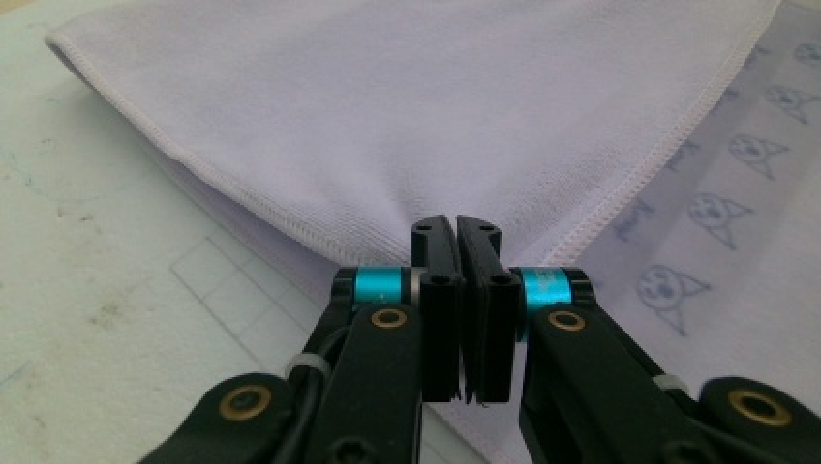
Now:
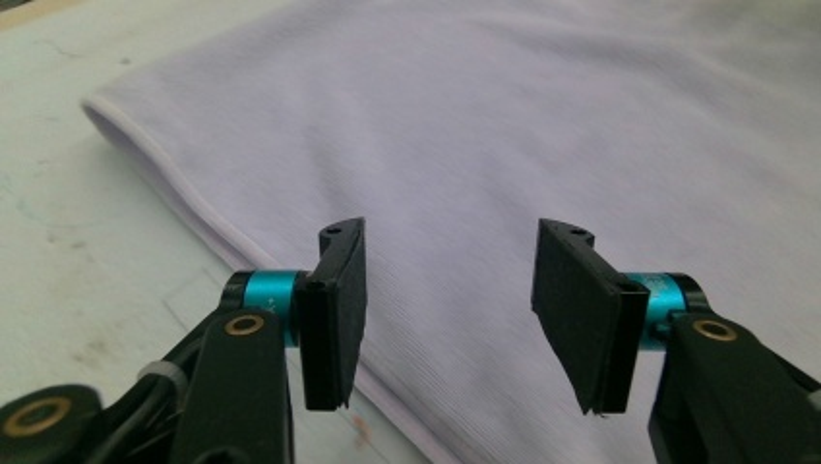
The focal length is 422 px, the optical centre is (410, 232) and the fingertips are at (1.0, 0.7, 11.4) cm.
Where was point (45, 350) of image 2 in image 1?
[62, 314]
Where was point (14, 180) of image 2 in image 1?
[19, 158]
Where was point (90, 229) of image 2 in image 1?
[95, 202]
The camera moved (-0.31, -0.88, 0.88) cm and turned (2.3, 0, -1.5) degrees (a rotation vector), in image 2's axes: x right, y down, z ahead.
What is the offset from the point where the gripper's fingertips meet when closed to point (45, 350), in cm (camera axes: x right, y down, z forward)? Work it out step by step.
Match in image 1: (62, 314)
Lens distortion: small
With the camera's turn undone = (62, 314) rotated by (-2.3, 0, 1.5) degrees = (57, 322)
Parallax in y = 322 - 350 = -28 px
Pixels from centre = 322 - 232 = 90 px
Depth = (focal length * move down - pixels from centre * move ahead) / parallax = (422 * (-0.88) - 90 * 0.88) / (-28) = (-371.36 - 79.2) / (-28) = -450.56 / (-28) = 16.1 cm
Right of the camera: about -14.1 cm
Down from the camera: about 4.6 cm
Offset = (right, down, depth) - fingertips = (-14.1, 4.6, 16.1) - (1.0, 0.7, 11.4) = (-15.1, 3.9, 4.7) cm
Would closing now pinch that exact spot? no
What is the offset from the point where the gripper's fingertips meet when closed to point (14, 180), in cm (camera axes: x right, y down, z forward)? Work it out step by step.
Match in image 1: (19, 158)
Lens distortion: small
With the camera's turn undone = (19, 158) rotated by (-2.3, 0, 1.5) degrees = (23, 165)
Parallax in y = 165 - 180 = -15 px
Pixels from centre = 165 - 232 = -67 px
Depth = (focal length * move down - pixels from centre * move ahead) / parallax = (422 * (-0.88) - (-67) * 0.88) / (-15) = (-371.36 - (-58.96)) / (-15) = -312.4 / (-15) = 20.8 cm
Right of the camera: about -19.7 cm
Down from the camera: about -2.6 cm
Offset = (right, down, depth) - fingertips = (-19.7, -2.6, 20.8) - (1.0, 0.7, 11.4) = (-20.7, -3.3, 9.4) cm
Would closing now pinch that exact spot? no
